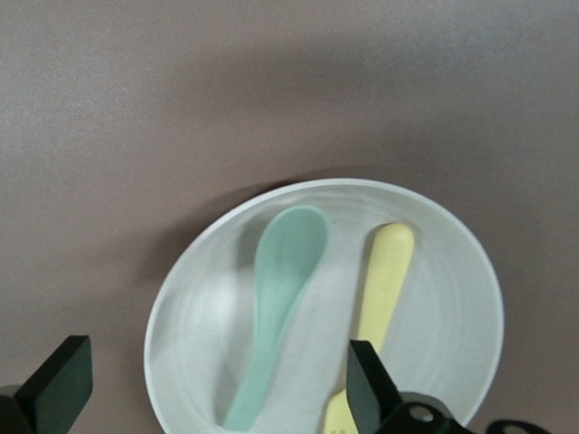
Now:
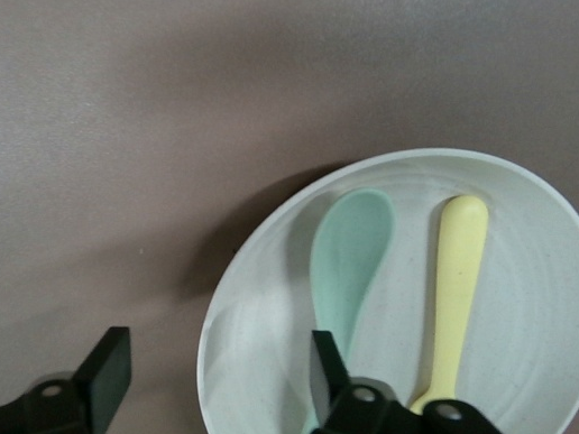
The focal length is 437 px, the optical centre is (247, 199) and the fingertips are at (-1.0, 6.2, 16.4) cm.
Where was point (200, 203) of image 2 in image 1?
[169, 198]
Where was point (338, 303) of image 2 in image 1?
[276, 300]
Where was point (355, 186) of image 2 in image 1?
[300, 202]
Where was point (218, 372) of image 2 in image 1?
[165, 345]
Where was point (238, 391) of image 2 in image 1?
[180, 364]
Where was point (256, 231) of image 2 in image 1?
[209, 227]
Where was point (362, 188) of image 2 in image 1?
[304, 205]
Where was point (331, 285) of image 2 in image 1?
[271, 284]
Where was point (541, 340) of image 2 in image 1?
[450, 358]
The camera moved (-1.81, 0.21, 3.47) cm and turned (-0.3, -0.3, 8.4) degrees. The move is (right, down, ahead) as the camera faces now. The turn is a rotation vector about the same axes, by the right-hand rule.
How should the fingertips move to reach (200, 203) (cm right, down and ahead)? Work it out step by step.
In image 1: (169, 198)
Lens distortion: small
Corrected for the turn = (169, 198) rotated by (0.3, 0.3, -8.4) degrees = (172, 207)
Shift in x = 172 - 200 = -28 px
Pixels from centre = 172 - 247 = -75 px
Depth = (focal length * move right - pixels from centre * move ahead) / shift = (437 * (-1.81) - (-75) * 3.47) / (-28) = (-790.97 - (-260.25)) / (-28) = -530.72 / (-28) = 19.0 cm
Right of the camera = (x - centre x) * depth / focal length = (200 - 247) * 19.0 / 437 = -2.0 cm
Down from the camera = (y - centre y) * depth / focal length = (203 - 199) * 19.0 / 437 = 0.2 cm
From the fingertips = (right, down, depth) - fingertips = (-2.0, 0.2, 19.0) - (-1.0, 6.2, 16.4) = (-1.0, -6.0, 2.6) cm
Would closing now pinch that exact spot? no
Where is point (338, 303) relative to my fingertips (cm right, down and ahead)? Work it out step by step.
In image 1: (276, 300)
Lens distortion: small
Corrected for the turn = (276, 300) rotated by (0.3, 0.3, -8.4) degrees = (293, 292)
Shift in x = 293 - 338 = -45 px
Pixels from centre = 293 - 247 = 46 px
Depth = (focal length * move right - pixels from centre * move ahead) / shift = (437 * (-1.81) - 46 * 3.47) / (-45) = (-790.97 - 159.62) / (-45) = -950.59 / (-45) = 21.1 cm
Right of the camera = (x - centre x) * depth / focal length = (338 - 247) * 21.1 / 437 = 4.4 cm
Down from the camera = (y - centre y) * depth / focal length = (303 - 199) * 21.1 / 437 = 5.0 cm
From the fingertips = (right, down, depth) - fingertips = (4.4, 5.0, 21.1) - (-1.0, 6.2, 16.4) = (5.4, -1.2, 4.7) cm
Would closing now pinch that exact spot? no
